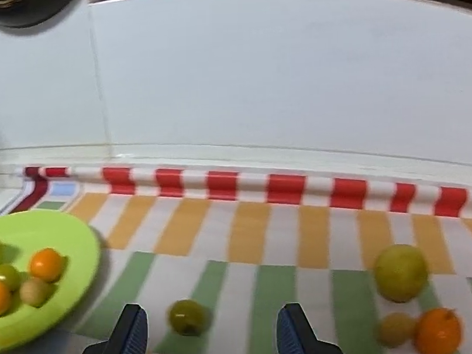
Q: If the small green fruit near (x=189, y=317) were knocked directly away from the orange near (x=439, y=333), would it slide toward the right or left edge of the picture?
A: Left.
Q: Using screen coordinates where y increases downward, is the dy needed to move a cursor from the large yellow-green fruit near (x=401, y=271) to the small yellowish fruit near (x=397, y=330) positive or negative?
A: Positive.
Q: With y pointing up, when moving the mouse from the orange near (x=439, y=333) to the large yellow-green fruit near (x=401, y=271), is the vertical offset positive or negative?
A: Positive.
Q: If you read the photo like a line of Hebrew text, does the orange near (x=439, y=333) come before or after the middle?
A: Before.
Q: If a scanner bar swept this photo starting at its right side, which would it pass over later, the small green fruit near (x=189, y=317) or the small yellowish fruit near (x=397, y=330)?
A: The small green fruit.
